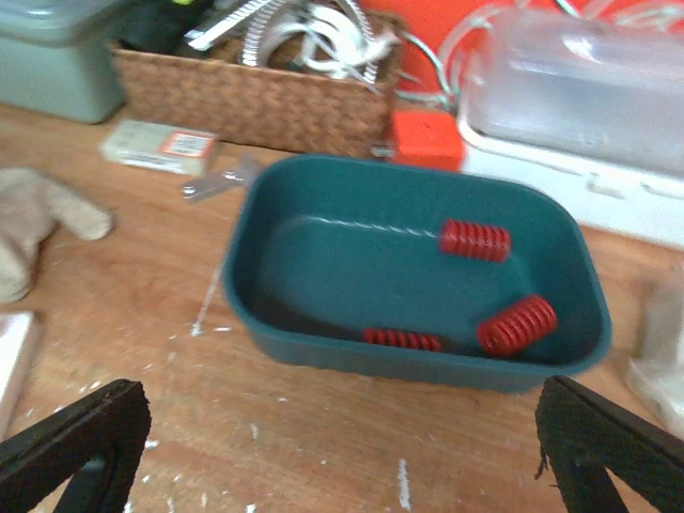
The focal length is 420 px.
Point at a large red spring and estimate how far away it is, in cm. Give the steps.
Position in the image: (429, 341)
Opposite edges: (362, 334), (441, 344)
Size in the image = sqrt((441 - 362)^2 + (344 - 334)^2) = 80 px
Actual size ≈ 5.5 cm
Depth = focal length * actual size / size in the image = 420 * 5.5 / 80 = 28.9 cm
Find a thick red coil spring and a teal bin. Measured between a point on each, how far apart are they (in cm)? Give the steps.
Thick red coil spring: pixel (528, 320), depth ≈ 29.2 cm
Teal bin: pixel (336, 257), depth ≈ 34.6 cm
Offset across the image ≈ 14.3 cm
Depth offset = 34.6 - 29.2 = 5.4 cm
Straight-line distance = sqrt(offset across the image^2 + depth offset^2) = sqrt(14.3^2 + 5.4^2) = 15.3 cm
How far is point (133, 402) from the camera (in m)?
0.090
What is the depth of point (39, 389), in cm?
26.3
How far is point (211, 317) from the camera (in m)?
0.305
